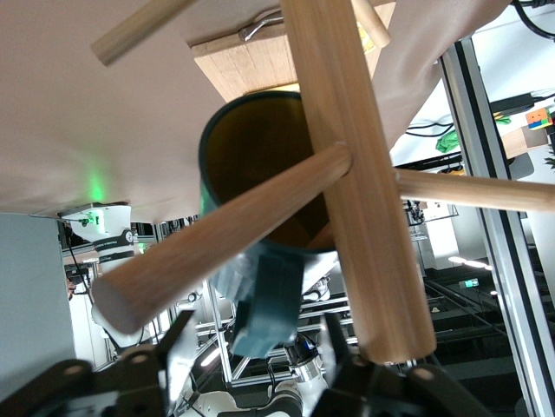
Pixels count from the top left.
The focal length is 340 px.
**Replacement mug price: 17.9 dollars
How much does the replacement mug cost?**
17.9 dollars

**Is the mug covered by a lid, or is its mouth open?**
Its mouth is open

**Relative to the gripper's current aim, how far over and up or down is the crossing pegs at (349, 176)? Roughly is fine.**
Right: 33 mm; up: 78 mm

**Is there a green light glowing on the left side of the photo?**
Yes

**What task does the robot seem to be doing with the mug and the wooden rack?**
Handling a mug at a mug rack

